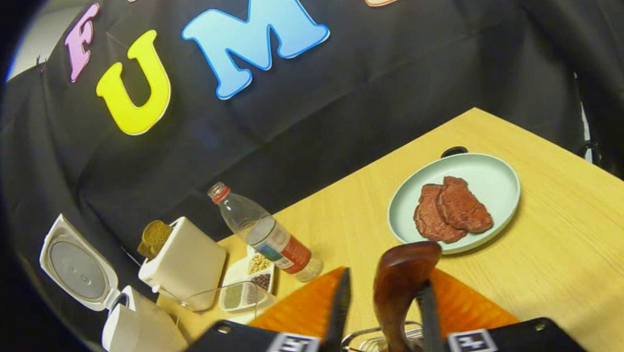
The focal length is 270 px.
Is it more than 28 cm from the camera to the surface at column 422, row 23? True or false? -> True.
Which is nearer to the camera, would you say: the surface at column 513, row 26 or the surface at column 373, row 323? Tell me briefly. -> Closer: the surface at column 373, row 323
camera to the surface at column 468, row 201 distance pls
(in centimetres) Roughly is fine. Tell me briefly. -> Approximately 31 cm.
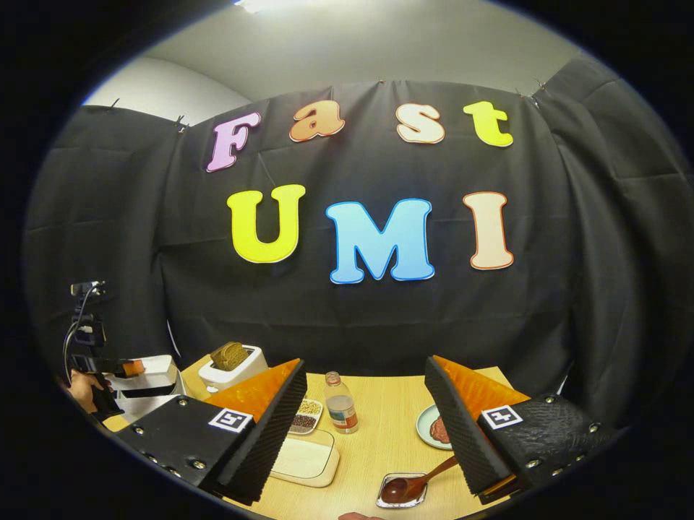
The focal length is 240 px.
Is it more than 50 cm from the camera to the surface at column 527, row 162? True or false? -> True.
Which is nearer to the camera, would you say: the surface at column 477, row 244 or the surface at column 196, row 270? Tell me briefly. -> Closer: the surface at column 477, row 244
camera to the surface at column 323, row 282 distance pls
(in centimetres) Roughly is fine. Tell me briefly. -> Approximately 82 cm.
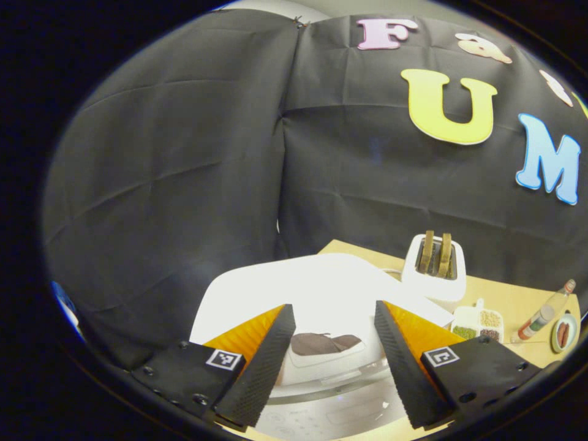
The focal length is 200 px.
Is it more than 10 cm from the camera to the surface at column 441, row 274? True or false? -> True.
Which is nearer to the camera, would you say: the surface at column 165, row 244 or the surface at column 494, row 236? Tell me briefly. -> Closer: the surface at column 494, row 236
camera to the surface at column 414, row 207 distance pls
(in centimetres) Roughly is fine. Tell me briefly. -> Approximately 54 cm.
